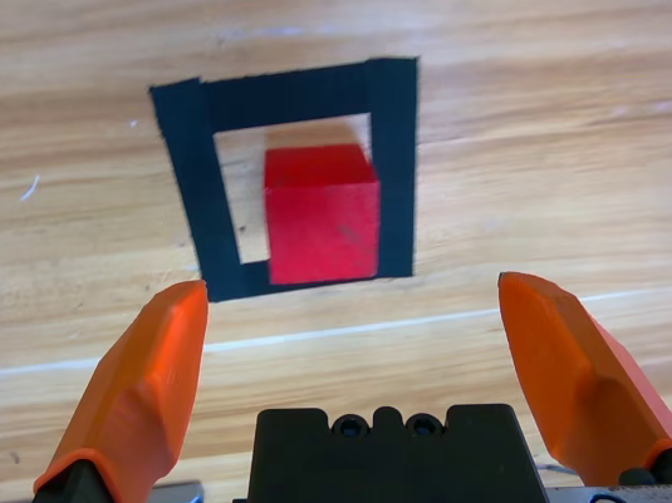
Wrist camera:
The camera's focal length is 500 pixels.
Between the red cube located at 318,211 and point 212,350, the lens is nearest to the red cube located at 318,211.
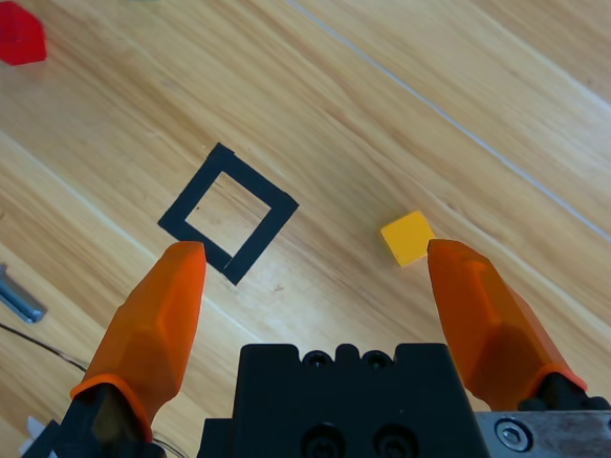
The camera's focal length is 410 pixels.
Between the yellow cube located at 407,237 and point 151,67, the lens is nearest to the yellow cube located at 407,237.
